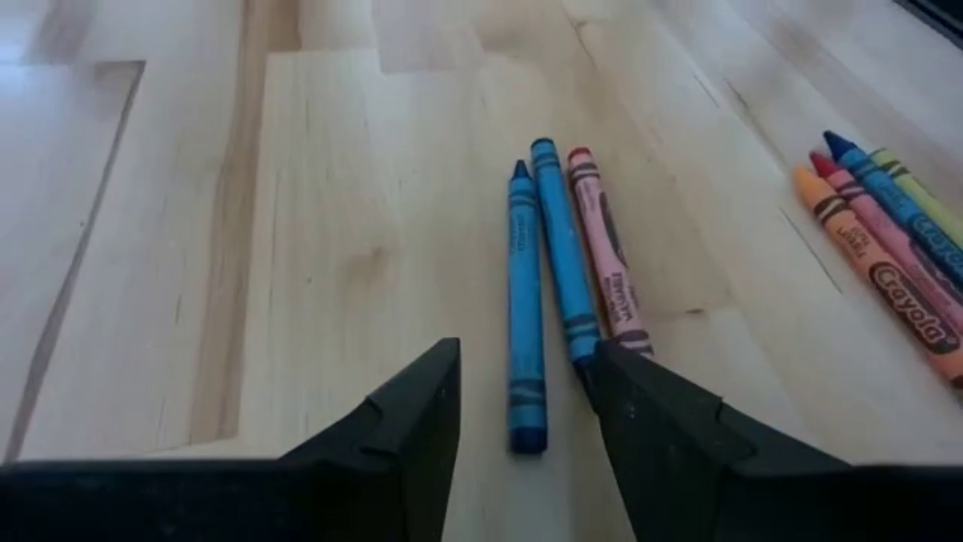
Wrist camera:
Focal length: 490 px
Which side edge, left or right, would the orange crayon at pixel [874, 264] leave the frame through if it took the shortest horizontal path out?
right
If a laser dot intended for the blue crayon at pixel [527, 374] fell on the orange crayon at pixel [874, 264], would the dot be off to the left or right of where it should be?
right
